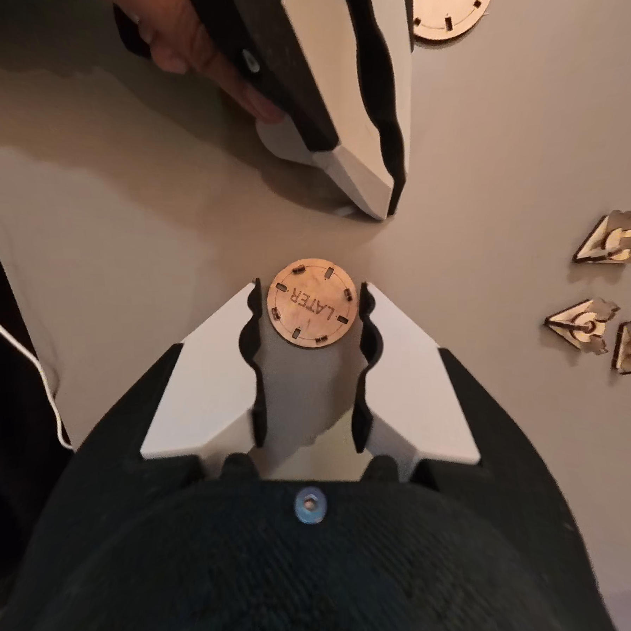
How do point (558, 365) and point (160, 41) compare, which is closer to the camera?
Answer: point (160, 41)
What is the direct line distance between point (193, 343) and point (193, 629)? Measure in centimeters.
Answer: 6.7
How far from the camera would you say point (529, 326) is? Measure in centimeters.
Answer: 17.3
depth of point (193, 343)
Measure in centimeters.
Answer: 9.2
